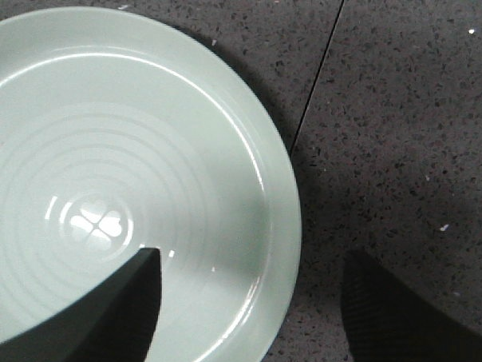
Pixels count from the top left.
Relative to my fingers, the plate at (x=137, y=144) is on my left.
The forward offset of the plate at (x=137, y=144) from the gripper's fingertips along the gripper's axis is 80 millimetres.
